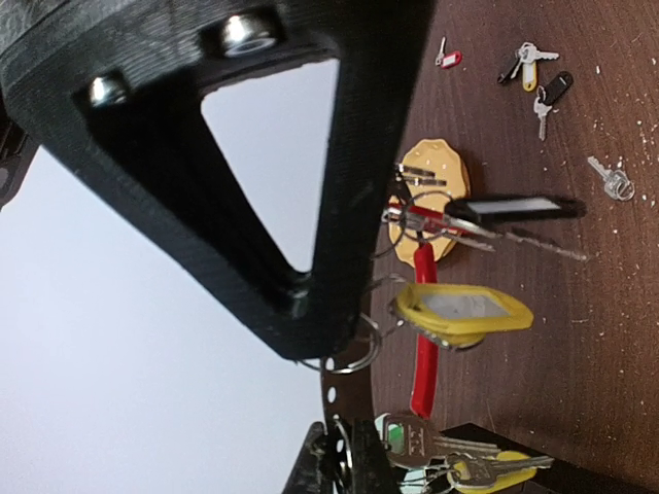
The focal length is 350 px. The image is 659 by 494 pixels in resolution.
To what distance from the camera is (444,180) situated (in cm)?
46.5

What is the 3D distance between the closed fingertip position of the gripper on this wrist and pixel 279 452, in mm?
629

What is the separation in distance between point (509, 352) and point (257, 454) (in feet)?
1.687

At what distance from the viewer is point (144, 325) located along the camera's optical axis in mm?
554

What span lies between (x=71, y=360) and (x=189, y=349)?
0.797 ft

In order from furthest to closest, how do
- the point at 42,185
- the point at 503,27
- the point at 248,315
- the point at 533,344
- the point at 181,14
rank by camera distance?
the point at 42,185, the point at 503,27, the point at 533,344, the point at 248,315, the point at 181,14

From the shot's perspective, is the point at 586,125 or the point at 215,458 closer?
the point at 586,125

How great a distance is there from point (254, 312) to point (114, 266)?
62.2cm

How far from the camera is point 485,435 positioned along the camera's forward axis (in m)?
0.316

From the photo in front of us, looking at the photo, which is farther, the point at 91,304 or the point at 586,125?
the point at 91,304

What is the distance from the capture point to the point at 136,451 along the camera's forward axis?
0.515 metres

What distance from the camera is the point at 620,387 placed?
217mm

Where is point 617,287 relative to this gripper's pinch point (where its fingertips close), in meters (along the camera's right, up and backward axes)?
(0.242, 0.026, -0.142)

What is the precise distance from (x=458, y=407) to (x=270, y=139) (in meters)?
0.588

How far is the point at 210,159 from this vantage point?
0.065m

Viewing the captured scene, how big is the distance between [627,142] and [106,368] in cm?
81.0

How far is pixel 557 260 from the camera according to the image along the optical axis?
303mm

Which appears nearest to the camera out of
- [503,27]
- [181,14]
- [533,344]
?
[181,14]

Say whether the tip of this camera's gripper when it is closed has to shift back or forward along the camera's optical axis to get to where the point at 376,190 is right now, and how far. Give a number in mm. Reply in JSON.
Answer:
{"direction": "back", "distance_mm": 44}

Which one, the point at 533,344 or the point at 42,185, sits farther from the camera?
the point at 42,185

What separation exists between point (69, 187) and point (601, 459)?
34.49 inches

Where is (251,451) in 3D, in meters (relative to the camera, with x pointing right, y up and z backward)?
(-0.172, -0.381, -0.593)

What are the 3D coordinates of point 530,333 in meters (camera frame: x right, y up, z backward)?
(0.204, -0.082, -0.325)

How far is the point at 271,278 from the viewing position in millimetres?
67

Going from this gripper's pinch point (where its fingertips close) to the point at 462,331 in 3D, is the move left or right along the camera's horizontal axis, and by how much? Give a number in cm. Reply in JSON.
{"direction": "right", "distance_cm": 3.3}

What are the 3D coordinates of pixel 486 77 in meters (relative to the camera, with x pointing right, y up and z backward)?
(0.203, 0.248, -0.405)

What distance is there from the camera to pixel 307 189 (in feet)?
2.246
